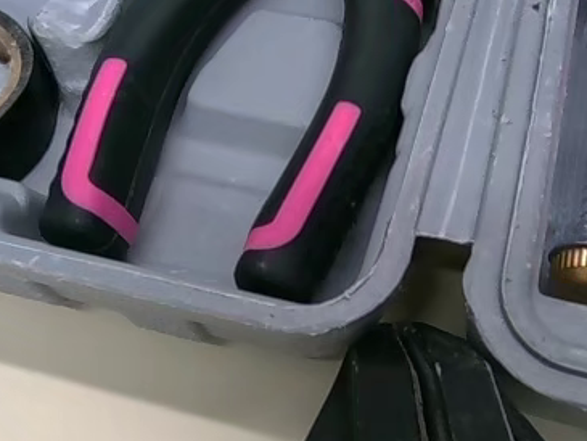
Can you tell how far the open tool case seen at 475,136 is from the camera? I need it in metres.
0.093 metres
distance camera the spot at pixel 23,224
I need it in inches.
3.9 inches
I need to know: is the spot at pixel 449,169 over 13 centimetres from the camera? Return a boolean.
false
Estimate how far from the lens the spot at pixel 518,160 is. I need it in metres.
0.088 metres
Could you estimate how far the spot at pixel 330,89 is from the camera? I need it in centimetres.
10.2 centimetres
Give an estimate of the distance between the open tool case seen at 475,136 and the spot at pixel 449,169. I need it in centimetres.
0.7 centimetres
